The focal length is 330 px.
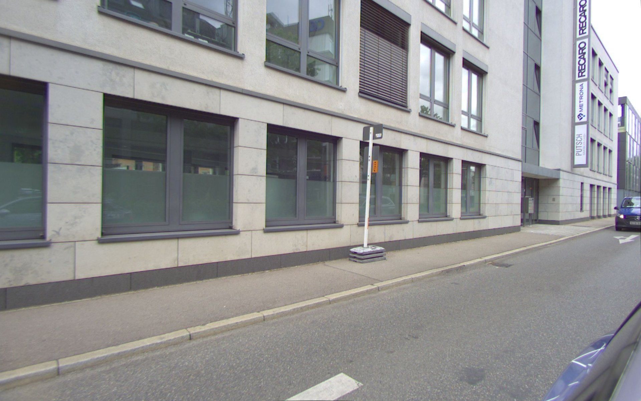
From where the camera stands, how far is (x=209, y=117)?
5880 millimetres

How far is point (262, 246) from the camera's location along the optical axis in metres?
6.39

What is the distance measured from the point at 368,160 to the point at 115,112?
214 inches

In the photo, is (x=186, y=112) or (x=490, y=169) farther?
(x=490, y=169)

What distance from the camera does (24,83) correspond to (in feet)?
14.0

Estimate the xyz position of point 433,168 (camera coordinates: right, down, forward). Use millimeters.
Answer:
(3832, -885, 10818)

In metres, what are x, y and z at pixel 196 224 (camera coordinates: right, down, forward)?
(-2.08, 0.45, 5.74)

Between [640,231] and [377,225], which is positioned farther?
[640,231]

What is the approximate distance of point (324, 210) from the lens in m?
7.73

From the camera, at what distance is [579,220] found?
74.0ft

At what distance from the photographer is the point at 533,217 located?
2031 cm

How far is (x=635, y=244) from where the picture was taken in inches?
461

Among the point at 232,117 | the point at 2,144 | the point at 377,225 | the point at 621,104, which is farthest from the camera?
the point at 621,104

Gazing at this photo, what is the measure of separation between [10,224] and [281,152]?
7663mm

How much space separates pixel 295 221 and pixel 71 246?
3.93m

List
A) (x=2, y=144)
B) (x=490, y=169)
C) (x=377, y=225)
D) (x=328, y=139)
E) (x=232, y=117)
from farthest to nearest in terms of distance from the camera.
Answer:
(x=490, y=169) > (x=377, y=225) > (x=328, y=139) > (x=232, y=117) > (x=2, y=144)

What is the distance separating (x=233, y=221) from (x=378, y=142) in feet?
15.0

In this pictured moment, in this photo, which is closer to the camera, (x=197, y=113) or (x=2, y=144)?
(x=2, y=144)

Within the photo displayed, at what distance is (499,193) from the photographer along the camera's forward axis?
13.8 m

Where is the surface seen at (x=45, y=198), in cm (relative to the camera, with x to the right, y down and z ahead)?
(-359, 3, 440)

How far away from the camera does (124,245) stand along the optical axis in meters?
4.86

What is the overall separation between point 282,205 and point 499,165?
10821 millimetres

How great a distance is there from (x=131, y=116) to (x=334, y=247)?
510 centimetres
